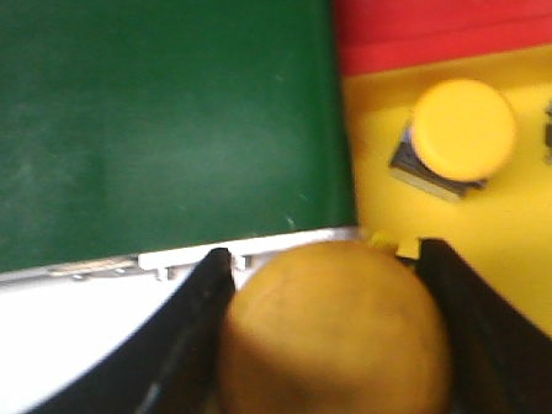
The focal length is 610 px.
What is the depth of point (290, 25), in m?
0.24
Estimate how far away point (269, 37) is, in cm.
23.5
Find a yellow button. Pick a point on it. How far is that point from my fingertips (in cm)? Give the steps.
Where the fingertips would meet: at (337, 291), depth ≈ 11.7 cm
Yellow button: at (463, 126), depth ≈ 21.6 cm
Forward = object depth - fingertip depth = 21.6 - 11.7 = 9.9 cm
Right of the fingertips ≈ 4.8 cm
Down from the fingertips ≈ -3.2 cm
Straight-line distance = √(forward² + right² + down²) = √(9.9² + 4.8² + (-3.2)²) = 11.5 cm
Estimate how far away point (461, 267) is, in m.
0.10
